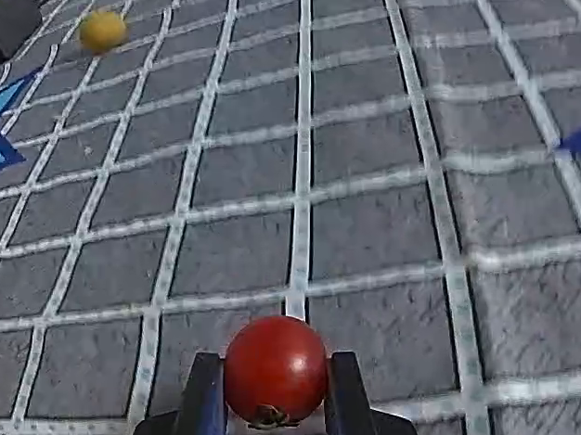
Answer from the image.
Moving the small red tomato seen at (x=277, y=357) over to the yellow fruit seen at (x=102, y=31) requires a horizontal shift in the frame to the left.
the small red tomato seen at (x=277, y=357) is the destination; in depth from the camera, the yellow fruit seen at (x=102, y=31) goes closer
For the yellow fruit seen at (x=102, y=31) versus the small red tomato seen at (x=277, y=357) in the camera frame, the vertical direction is up.
